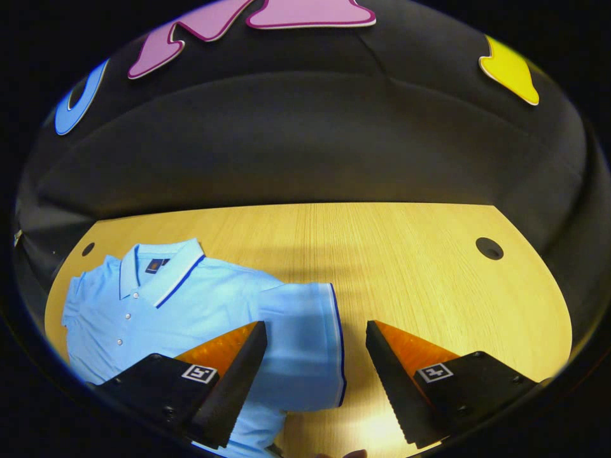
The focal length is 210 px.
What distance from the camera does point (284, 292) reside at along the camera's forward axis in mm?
203

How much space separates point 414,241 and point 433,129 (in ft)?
0.634

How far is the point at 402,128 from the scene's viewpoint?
227mm

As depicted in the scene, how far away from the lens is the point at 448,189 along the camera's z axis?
30.9 centimetres

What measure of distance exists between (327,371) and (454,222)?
1.074ft

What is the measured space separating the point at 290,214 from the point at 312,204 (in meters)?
0.047

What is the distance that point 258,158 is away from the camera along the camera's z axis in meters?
0.281

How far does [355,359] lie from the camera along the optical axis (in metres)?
0.147

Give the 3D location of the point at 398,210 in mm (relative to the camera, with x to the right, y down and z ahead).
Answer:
(163, -37, 330)

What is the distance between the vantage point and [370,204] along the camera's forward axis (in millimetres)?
350

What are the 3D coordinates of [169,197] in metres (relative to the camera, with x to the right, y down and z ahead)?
(-0.266, -0.071, 0.331)

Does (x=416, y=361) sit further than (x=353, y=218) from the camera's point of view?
No

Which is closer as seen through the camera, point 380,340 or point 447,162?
point 380,340

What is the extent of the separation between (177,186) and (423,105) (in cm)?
41.7

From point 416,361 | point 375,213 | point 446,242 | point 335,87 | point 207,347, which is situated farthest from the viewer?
point 375,213

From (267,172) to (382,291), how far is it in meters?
0.249

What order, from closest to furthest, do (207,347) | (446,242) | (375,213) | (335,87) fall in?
(207,347)
(335,87)
(446,242)
(375,213)

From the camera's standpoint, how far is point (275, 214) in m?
0.342

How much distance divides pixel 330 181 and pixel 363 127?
0.114 metres

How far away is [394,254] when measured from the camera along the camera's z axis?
25.3 cm

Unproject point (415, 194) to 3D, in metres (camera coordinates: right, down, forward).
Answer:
(0.202, -0.073, 0.333)

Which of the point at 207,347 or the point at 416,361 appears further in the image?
the point at 207,347

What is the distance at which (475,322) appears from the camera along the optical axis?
0.481 feet
